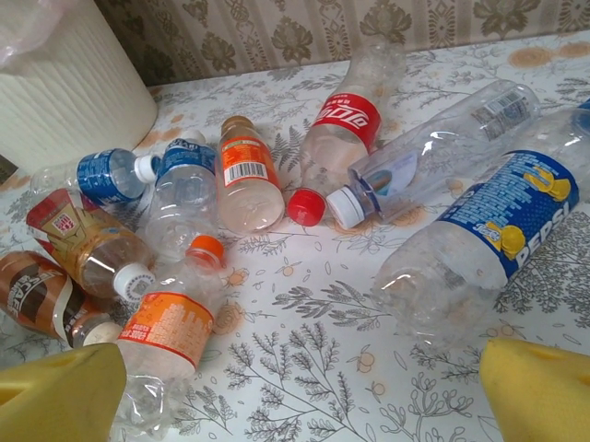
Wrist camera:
Does the red cap near (306, 206) come in narrower than 1 cm? Return JSON.

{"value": false}

Quick check: is the white cap near (345, 206) less than 5 cm wide? Return JSON.

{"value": true}

